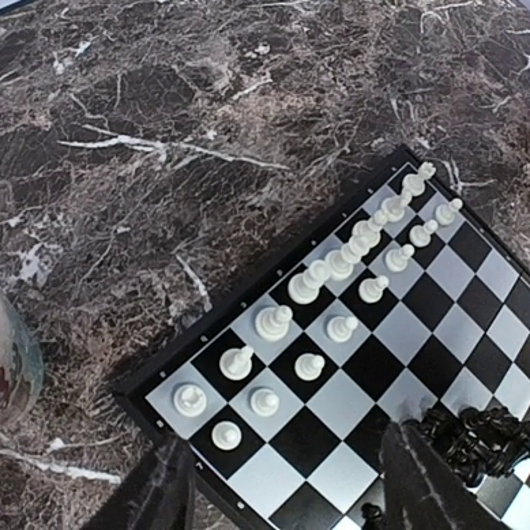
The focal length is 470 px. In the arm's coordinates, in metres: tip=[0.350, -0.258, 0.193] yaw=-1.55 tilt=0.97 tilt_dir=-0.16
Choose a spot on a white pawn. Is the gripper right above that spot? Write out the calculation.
White pawn: at (273, 319)
Where the gripper would land: (213, 451)
Error right in the image: about 0.026 m
Error up in the image: about 0.071 m
Image right, in the arm's axes = (cos(yaw), sin(yaw)) = (cos(-1.55), sin(-1.55)) = (0.021, -1.000)
Image up, in the arm's axes = (-sin(yaw), cos(yaw)) = (1.000, 0.021)
Move = error right * image right + error up * image up = 0.026 * (0.021, -1.000) + 0.071 * (1.000, 0.021) = (0.072, -0.025) m
New position = tip + move = (0.350, -0.258) + (0.072, -0.025) = (0.422, -0.283) m
Distance to move = sqrt(0.072^2 + (-0.025)^2) = 0.076 m
Lined up (within 0.02 m)? 0.076 >= 0.02, so no
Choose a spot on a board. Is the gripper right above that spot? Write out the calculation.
Board: at (463, 331)
Where the gripper would land: (213, 451)
Error right in the image: about 0.167 m
Error up in the image: about 0.074 m
Image right, in the arm's axes = (cos(yaw), sin(yaw)) = (cos(-1.55), sin(-1.55)) = (0.021, -1.000)
Image up, in the arm's axes = (-sin(yaw), cos(yaw)) = (1.000, 0.021)
Move = error right * image right + error up * image up = 0.167 * (0.021, -1.000) + 0.074 * (1.000, 0.021) = (0.078, -0.165) m
New position = tip + move = (0.350, -0.258) + (0.078, -0.165) = (0.428, -0.423) m
Distance to move = sqrt(0.078^2 + (-0.165)^2) = 0.183 m
Lined up (within 0.02 m)? 0.183 >= 0.02, so no
